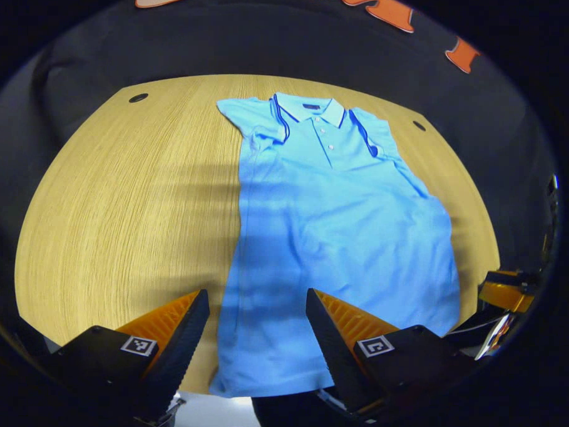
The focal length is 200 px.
- Am I right that the spot at column 153, row 265 is closer to the camera than the spot at column 294, row 124, or not? Answer yes or no.
- Yes
- distance from the spot at column 112, row 138 to the spot at column 146, row 230?
- 26.1 centimetres
- Is it the case that the spot at column 146, row 230 is closer to the camera than the spot at column 112, row 138? Answer yes or no.
- Yes
- For this image, determine the depth of the spot at column 163, row 322.
- Somewhere near 8.4 centimetres.
- Compared with the spot at column 382, row 120, is the spot at column 146, row 203 closer to the camera? Answer yes or no.
- Yes
- I'd like to know the distance between the spot at column 153, row 265 and the spot at column 146, row 203.
- It's about 9.5 centimetres.
